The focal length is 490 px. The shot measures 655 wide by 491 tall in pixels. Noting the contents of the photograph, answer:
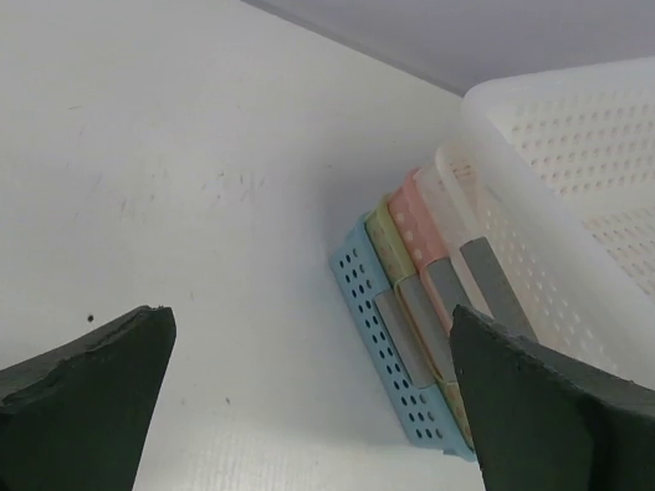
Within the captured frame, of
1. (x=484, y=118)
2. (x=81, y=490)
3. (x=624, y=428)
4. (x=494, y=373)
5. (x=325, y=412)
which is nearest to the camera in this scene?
(x=624, y=428)

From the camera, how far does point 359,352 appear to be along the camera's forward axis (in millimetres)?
446

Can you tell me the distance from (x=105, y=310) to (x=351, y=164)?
0.286m

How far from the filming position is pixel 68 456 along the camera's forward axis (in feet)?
0.288

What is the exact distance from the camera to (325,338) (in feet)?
1.434

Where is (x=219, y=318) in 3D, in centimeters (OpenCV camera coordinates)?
(-9.1, 6.1, 40.4)

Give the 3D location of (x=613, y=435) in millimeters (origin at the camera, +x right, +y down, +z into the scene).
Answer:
(41, 27, 70)

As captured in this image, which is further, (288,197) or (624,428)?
(288,197)

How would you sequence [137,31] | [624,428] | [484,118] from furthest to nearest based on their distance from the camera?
[137,31] > [484,118] > [624,428]

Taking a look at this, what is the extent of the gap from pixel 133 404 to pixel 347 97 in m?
0.493

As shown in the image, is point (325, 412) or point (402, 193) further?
point (325, 412)

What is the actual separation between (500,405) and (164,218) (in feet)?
1.185

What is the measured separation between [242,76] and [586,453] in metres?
0.499

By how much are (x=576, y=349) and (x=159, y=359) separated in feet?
0.699

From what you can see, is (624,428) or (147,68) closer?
(624,428)

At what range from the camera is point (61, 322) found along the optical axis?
35.4cm

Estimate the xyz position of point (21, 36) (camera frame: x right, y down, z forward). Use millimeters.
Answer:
(-276, -189, 427)

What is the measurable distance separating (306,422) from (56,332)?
0.208 meters

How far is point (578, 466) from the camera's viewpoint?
0.079 metres

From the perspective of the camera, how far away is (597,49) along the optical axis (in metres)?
0.595

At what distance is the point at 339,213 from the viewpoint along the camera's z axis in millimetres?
495

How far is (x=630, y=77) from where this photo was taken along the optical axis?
1.138ft

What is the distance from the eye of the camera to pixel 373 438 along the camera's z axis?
0.421 metres
